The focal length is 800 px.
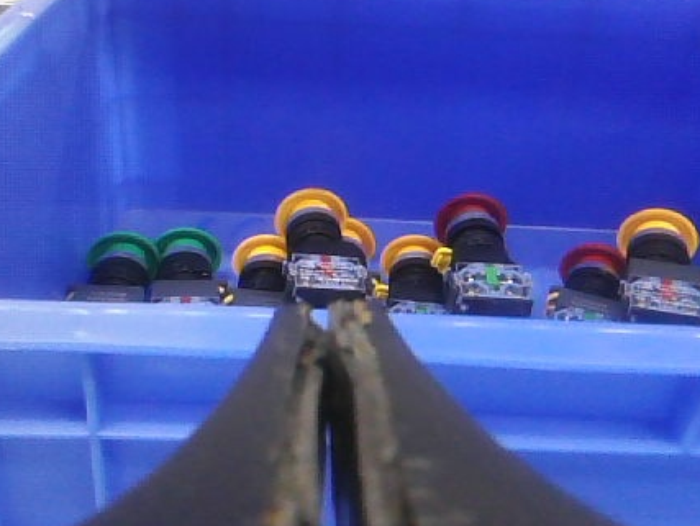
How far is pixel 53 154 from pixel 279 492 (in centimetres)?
32.3

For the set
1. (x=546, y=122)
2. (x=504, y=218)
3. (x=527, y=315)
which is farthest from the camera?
(x=546, y=122)

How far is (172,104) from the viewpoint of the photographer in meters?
0.464

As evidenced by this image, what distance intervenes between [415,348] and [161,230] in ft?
1.151

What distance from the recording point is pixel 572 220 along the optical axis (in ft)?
1.707

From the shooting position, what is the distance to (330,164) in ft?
1.611

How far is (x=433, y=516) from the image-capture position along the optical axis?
2.72 inches

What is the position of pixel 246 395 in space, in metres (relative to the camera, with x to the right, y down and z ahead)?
(-0.012, 0.016, 0.097)

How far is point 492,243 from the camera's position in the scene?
0.405 metres

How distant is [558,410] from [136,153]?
0.354 metres

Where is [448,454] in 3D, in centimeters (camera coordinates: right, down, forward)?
(1.0, 1.8, 8.1)

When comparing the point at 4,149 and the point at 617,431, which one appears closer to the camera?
the point at 617,431

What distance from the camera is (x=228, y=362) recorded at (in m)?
0.172

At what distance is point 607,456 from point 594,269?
0.833ft

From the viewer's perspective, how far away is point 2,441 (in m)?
0.182

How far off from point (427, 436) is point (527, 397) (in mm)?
105

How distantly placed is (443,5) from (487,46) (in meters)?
0.036

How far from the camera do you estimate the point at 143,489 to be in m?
0.074

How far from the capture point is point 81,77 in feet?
1.305

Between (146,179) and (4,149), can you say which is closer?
(4,149)

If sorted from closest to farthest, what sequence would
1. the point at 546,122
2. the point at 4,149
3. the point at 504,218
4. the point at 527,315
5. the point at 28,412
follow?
the point at 28,412, the point at 4,149, the point at 527,315, the point at 504,218, the point at 546,122

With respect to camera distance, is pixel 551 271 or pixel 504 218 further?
pixel 551 271

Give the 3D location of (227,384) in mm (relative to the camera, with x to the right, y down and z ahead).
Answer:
(-27, 26, 178)
